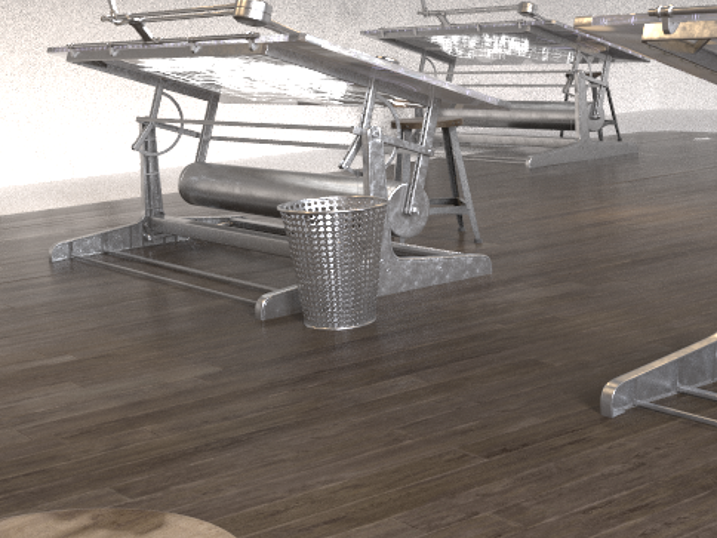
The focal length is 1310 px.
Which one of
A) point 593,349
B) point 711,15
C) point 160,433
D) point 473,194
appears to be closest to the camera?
point 711,15

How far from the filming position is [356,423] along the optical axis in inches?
123

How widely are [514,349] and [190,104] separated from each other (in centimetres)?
634

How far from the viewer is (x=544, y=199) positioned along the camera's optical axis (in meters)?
6.69

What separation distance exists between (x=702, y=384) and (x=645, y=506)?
818 mm

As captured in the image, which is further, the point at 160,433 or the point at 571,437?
the point at 160,433

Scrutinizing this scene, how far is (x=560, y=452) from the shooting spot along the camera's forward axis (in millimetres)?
2820

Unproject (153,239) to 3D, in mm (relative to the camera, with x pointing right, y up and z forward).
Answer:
(-912, 135, 5885)

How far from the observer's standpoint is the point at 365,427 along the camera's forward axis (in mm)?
3079

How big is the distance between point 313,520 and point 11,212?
5347 millimetres

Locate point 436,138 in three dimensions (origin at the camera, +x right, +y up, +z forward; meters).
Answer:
(0.57, 0.95, 9.56)

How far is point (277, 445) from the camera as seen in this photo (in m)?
2.99

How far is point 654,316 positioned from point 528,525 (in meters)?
1.69

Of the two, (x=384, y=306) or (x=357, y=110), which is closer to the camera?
(x=384, y=306)

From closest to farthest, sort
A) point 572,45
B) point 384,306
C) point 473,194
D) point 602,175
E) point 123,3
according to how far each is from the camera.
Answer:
point 384,306
point 473,194
point 602,175
point 572,45
point 123,3

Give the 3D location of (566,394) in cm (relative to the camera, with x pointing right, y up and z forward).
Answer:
(51, -30, 324)

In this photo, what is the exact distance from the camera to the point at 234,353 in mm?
3861

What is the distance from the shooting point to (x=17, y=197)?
26.9 feet

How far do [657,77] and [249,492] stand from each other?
10548mm

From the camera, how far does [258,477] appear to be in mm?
2784

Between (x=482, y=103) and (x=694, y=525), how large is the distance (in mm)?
2399

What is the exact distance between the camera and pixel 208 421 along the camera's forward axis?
321 cm

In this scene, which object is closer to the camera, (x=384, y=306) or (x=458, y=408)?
(x=458, y=408)
